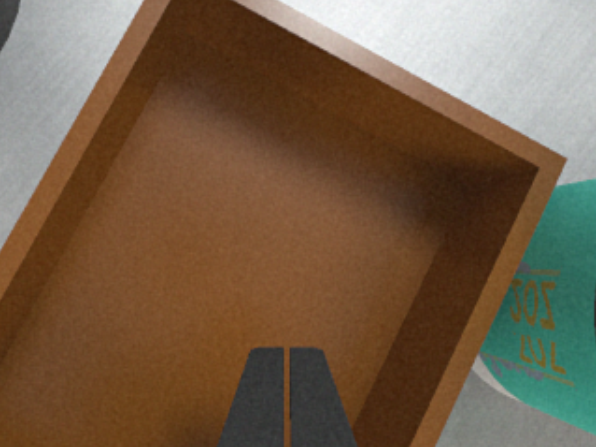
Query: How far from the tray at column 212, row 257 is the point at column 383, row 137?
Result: 6.2 centimetres
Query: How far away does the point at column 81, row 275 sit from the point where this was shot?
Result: 18.5 centimetres
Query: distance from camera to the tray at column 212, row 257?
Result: 19.1 centimetres
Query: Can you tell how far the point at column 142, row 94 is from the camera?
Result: 17.8 centimetres
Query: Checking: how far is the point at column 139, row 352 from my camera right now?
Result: 18.6 centimetres
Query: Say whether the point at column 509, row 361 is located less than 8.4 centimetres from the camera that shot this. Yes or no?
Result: no
